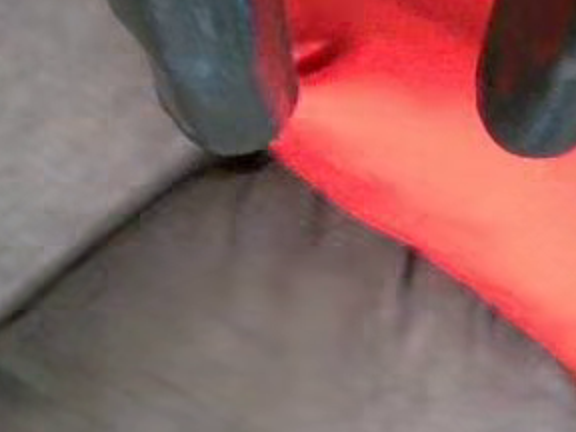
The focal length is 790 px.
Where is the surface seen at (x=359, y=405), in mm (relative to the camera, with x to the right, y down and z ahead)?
(23, 59, 256)

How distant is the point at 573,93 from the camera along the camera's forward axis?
0.08m

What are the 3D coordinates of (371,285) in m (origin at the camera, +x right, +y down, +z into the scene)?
(0.028, 0.022, 0.260)

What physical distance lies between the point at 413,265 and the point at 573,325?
2.16 inches

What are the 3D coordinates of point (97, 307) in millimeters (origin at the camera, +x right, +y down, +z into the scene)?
(-64, 30, 282)

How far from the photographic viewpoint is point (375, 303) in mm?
259

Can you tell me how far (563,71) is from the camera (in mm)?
74

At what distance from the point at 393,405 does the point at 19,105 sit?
144 mm

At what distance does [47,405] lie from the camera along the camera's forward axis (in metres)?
0.28

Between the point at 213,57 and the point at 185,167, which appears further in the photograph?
the point at 185,167

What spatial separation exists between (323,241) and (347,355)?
38 mm

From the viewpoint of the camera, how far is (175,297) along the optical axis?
271 millimetres

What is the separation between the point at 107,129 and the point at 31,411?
0.10 m

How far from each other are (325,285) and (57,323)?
0.10 metres

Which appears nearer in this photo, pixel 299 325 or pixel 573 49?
pixel 573 49

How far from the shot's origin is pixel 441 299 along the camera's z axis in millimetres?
265

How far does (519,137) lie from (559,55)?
2.2 centimetres

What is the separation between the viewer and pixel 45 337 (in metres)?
0.29

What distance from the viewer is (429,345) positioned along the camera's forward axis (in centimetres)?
26.0

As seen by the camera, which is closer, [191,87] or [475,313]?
[191,87]

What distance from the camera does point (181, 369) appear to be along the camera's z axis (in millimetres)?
265
